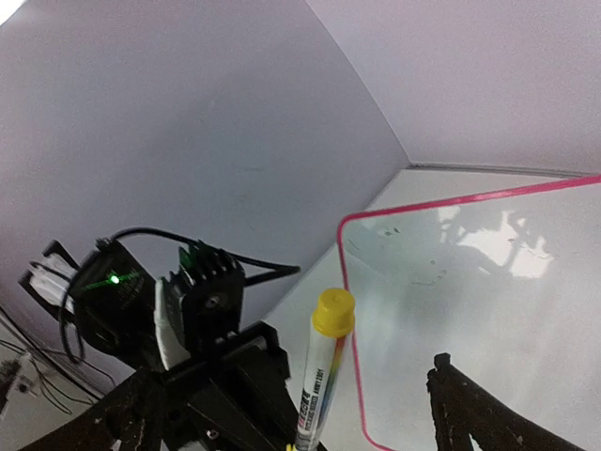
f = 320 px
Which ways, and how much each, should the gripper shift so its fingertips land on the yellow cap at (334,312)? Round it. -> right 1 cm, up 3 cm, back 0 cm
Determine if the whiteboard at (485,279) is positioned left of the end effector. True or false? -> false
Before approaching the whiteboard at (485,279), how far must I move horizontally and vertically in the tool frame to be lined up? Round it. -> right 16 cm, down 6 cm
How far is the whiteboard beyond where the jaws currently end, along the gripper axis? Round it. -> 13 cm
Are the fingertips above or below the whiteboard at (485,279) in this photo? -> below
